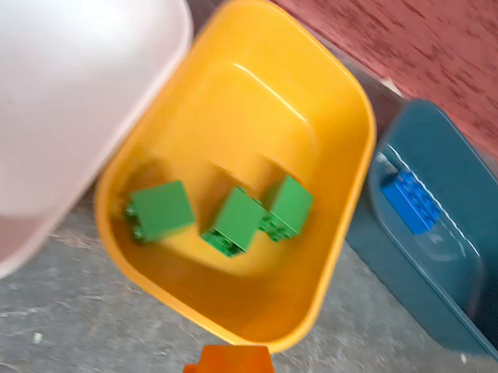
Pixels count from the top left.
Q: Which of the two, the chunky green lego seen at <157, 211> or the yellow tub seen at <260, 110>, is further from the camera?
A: the yellow tub
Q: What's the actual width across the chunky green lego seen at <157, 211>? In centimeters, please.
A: around 4.2 centimeters
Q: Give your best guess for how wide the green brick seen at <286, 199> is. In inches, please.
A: around 1.5 inches
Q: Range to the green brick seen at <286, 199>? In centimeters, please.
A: around 27.9 centimeters
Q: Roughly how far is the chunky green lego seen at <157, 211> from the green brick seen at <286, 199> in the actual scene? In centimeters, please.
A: around 11.0 centimeters
